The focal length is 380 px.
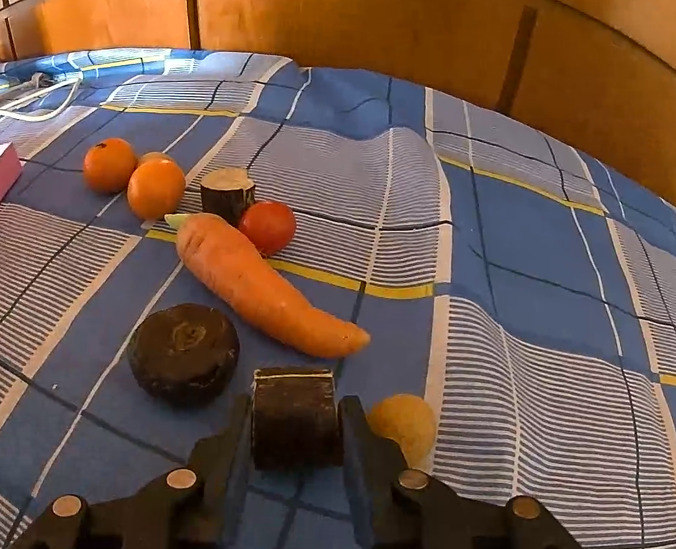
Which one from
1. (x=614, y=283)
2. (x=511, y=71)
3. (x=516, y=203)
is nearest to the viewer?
(x=614, y=283)

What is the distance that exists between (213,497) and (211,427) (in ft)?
0.215

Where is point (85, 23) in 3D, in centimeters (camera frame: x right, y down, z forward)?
(-34.7, -37.8, 37.1)

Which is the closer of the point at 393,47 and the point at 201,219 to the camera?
the point at 201,219

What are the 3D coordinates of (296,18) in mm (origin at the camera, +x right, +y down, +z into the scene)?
(-39, -299, 369)

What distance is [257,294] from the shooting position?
0.155 m

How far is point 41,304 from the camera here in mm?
152

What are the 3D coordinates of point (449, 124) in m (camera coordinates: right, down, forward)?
(0.106, -0.140, 0.326)

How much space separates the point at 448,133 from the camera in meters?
0.316

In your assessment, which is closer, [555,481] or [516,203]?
[555,481]

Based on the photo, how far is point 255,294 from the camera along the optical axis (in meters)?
0.155

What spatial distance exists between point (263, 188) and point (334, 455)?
17.8 cm

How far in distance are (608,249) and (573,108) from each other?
0.227 metres

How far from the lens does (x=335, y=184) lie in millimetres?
247

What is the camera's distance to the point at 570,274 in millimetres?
222

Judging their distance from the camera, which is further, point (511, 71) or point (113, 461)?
point (511, 71)

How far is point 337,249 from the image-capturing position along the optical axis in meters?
0.208

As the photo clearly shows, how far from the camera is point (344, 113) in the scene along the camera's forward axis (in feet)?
1.044

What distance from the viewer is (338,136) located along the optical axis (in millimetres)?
293

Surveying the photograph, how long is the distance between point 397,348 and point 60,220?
0.724 ft

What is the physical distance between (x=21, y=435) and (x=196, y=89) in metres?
0.332

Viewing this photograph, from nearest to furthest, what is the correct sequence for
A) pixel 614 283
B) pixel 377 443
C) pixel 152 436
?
1. pixel 377 443
2. pixel 152 436
3. pixel 614 283

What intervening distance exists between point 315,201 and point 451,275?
0.097 meters
